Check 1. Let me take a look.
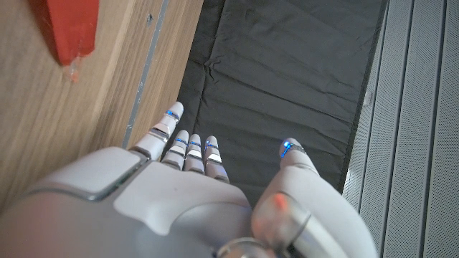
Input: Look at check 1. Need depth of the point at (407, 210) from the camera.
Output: Around 43.2 inches
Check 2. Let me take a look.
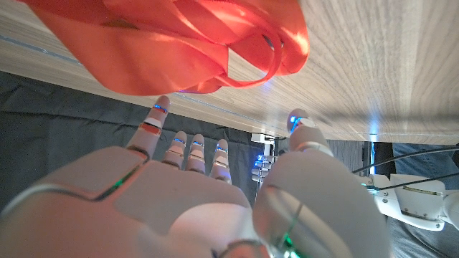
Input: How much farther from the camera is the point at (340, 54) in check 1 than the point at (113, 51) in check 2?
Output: 27.5 inches
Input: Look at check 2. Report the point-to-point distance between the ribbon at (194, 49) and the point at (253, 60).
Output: Around 2.7 inches
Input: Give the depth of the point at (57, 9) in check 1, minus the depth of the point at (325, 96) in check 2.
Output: -6.5 inches
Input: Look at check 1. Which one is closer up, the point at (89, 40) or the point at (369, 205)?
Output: The point at (89, 40)
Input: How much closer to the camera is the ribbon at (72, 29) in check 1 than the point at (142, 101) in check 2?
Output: 14.1 inches
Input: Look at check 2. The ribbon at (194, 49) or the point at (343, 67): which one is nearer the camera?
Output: The ribbon at (194, 49)
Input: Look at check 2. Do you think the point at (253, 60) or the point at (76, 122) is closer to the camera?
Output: The point at (253, 60)
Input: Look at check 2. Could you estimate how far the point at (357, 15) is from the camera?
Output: Around 4.5 inches
